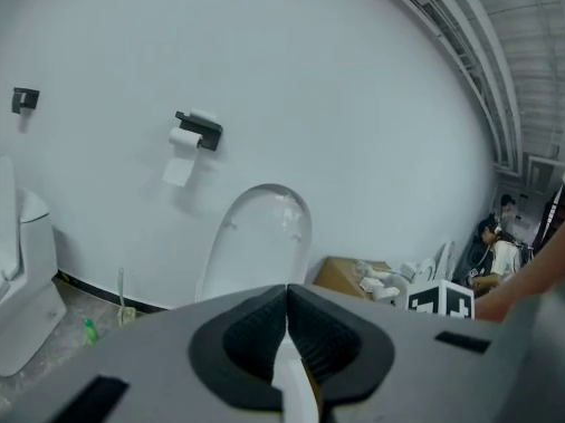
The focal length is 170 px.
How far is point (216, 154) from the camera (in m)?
0.649
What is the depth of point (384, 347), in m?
0.044
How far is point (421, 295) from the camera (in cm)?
14.8
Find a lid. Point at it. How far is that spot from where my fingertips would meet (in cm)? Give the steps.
Where the fingertips would meet: at (294, 282), depth: about 11.0 cm
Lid: at (260, 232), depth: about 58.4 cm
Ahead = object depth - fingertip depth = 58.4 - 11.0 = 47.4 cm
Right of the fingertips: about -8.7 cm
Down from the fingertips: about 4.5 cm
Total distance = sqrt(ahead^2 + right^2 + down^2) = sqrt(47.4^2 + (-8.7)^2 + 4.5^2) = 48.4 cm
